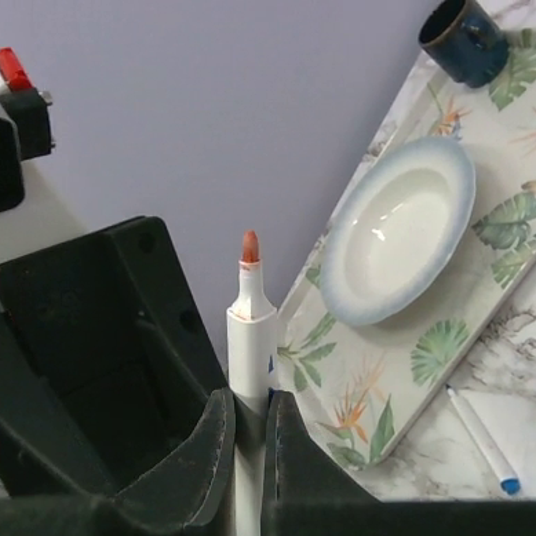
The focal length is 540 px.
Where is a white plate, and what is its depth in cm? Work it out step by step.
Location: (401, 223)
Edge pixels: (334, 314), (461, 146)
Apparent span = √((461 - 334)² + (314 - 146)²) = 211 px
Actual span ≈ 20.4 cm
Distance = focal length × actual span / apparent span = 540 × 20.4 / 211 = 52.2 cm
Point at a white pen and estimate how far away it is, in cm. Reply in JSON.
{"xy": [489, 448], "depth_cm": 40.5}
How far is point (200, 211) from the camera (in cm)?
72.9
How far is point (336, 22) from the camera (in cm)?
70.6
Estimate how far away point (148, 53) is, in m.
0.640
